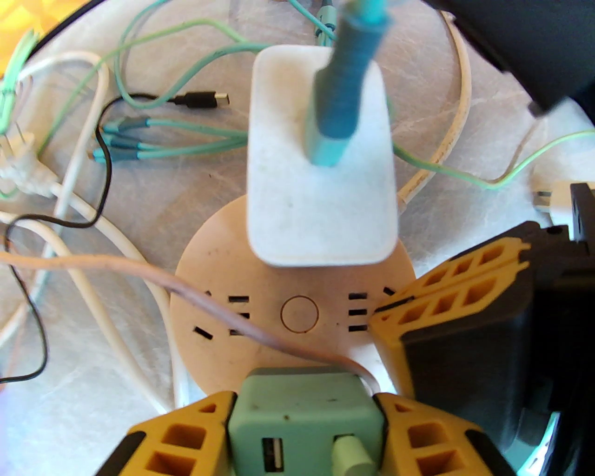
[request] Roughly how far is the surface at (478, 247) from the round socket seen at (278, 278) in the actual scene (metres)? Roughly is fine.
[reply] It comes to 0.07 metres.
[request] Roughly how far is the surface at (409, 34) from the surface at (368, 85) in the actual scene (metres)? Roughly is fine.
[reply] It comes to 0.16 metres.
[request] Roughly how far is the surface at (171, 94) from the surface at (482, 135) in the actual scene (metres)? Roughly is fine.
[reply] It comes to 0.19 metres.
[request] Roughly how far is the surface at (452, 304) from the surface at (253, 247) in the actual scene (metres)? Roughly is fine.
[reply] It comes to 0.06 metres.
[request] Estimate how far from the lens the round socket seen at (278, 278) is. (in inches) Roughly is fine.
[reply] Roughly 4 inches from the viewpoint.
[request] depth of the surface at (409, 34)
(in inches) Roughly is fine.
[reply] It's about 6 inches away.
